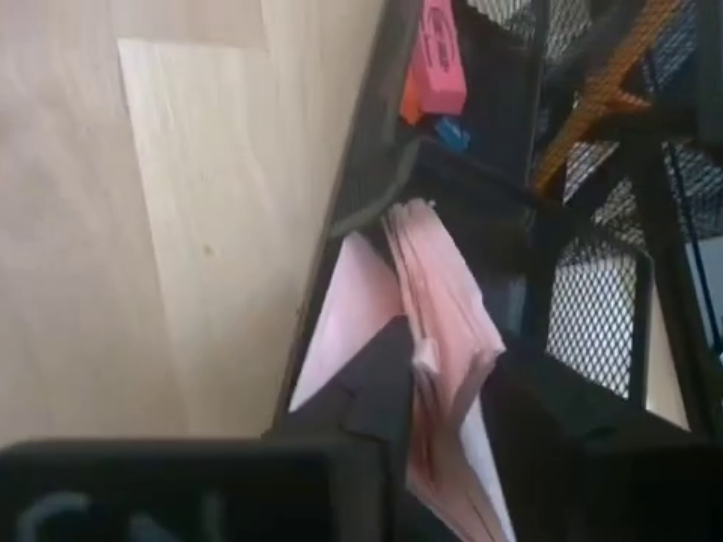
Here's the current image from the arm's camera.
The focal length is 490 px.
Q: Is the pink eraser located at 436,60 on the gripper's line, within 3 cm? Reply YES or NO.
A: NO
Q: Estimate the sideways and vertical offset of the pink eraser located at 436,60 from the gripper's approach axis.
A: Right by 0.6 cm, then up by 6.4 cm
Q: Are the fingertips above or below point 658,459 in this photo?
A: Above
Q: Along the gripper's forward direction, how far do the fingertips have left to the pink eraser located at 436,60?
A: About 10.0 cm
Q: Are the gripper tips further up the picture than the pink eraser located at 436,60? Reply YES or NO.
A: NO
